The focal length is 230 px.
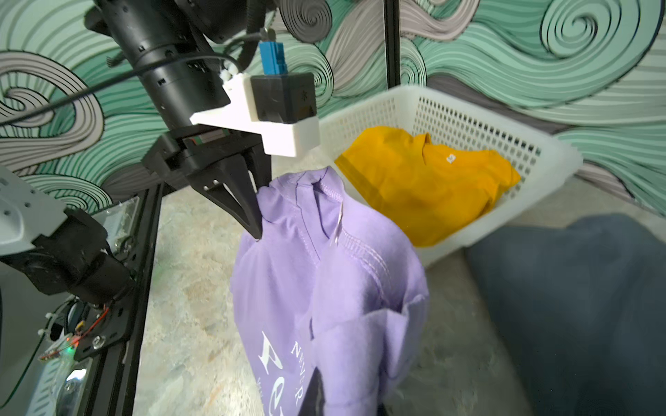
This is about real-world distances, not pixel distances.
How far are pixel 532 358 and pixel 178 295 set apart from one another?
1.485ft

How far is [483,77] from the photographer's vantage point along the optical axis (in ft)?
1.67

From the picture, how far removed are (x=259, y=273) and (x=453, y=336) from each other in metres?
0.22

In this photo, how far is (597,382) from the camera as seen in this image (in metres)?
0.21

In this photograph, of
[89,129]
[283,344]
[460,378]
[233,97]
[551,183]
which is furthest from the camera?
[89,129]

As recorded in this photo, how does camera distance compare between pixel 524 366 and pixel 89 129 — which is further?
pixel 89 129

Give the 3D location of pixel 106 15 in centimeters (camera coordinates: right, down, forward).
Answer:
(-16.2, -12.6, 16.4)

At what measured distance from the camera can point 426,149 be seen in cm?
45.9

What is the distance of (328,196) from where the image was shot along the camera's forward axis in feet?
0.66

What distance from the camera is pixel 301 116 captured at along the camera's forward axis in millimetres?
156

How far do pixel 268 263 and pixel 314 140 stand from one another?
0.405 ft

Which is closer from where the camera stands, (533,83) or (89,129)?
(533,83)

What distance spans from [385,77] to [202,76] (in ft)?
2.19

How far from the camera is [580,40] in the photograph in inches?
14.02

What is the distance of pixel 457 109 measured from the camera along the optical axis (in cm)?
43.1

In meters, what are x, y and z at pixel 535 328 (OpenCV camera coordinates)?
(0.205, 0.116, 0.239)

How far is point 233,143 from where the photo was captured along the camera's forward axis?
7.54 inches

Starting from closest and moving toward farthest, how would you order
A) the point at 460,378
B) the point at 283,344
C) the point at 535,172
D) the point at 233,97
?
the point at 233,97
the point at 283,344
the point at 460,378
the point at 535,172

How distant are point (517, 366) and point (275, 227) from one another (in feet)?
0.88

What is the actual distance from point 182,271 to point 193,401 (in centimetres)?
17.9

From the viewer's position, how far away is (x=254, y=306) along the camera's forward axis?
0.752 feet

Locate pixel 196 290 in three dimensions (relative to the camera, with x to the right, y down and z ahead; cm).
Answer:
(-21.2, 11.9, 35.6)

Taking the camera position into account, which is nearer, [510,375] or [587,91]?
[510,375]
